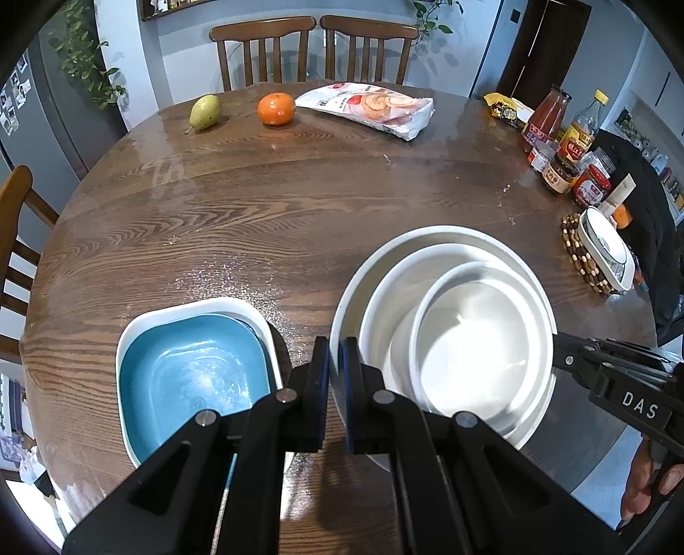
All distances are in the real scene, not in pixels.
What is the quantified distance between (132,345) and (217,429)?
16.0 cm

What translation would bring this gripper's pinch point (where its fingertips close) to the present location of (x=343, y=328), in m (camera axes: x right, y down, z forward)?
(0.000, -0.012, -0.011)

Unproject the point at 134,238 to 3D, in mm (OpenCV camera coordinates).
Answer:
(-251, -50, 239)

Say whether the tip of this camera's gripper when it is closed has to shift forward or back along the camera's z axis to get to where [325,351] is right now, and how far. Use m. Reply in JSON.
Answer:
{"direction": "back", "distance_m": 0.023}

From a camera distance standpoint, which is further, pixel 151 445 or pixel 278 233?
pixel 278 233

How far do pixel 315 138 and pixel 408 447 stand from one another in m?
0.39

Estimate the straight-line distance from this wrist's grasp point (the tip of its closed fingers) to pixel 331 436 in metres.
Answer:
0.10

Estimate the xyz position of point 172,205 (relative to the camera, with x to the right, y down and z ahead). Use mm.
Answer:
(-211, -92, 266)

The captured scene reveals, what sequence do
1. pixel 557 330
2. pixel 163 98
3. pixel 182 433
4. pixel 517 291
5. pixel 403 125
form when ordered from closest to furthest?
pixel 182 433 < pixel 517 291 < pixel 557 330 < pixel 403 125 < pixel 163 98

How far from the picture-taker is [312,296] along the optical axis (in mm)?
227

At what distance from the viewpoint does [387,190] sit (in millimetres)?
300

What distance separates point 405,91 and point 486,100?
245 millimetres

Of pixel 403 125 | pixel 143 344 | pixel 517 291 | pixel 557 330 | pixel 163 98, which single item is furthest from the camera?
pixel 163 98

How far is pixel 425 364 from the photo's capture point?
0.13m

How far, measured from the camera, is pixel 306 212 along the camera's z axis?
0.27 m

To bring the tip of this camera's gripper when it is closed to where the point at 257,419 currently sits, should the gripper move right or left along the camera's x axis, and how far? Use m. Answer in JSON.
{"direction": "left", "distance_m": 0.025}

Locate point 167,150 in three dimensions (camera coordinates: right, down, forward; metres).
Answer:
(-0.290, -0.213, 0.322)

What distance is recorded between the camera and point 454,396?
0.405 feet

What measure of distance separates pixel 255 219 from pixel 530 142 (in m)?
0.55

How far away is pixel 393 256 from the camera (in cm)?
13.2

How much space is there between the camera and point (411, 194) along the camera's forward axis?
0.30 metres

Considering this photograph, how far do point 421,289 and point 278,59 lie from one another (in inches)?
46.85

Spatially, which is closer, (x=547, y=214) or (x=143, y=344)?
(x=143, y=344)

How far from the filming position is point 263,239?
25.1cm

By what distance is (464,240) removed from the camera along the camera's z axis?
5.44 inches

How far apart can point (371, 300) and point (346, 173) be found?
0.763ft

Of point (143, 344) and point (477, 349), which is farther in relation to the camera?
point (143, 344)
